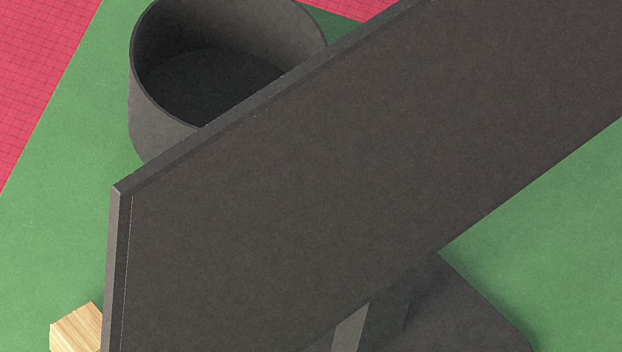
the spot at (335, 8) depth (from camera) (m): 2.94
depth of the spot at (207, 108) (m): 1.80
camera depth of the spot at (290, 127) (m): 1.21
